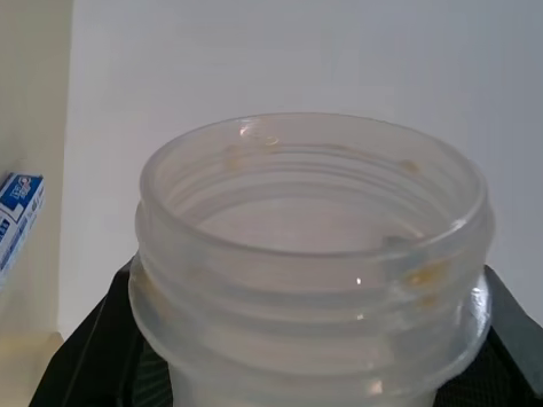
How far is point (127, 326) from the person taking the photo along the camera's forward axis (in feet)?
0.211

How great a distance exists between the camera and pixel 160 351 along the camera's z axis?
64 millimetres

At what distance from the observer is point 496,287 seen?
7.5 centimetres

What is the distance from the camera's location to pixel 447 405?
0.075 metres

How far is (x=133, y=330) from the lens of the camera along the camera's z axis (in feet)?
0.209

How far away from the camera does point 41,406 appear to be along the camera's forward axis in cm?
5.7

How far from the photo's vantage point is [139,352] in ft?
0.201

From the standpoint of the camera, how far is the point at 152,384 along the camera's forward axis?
64 millimetres

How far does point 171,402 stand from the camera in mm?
70
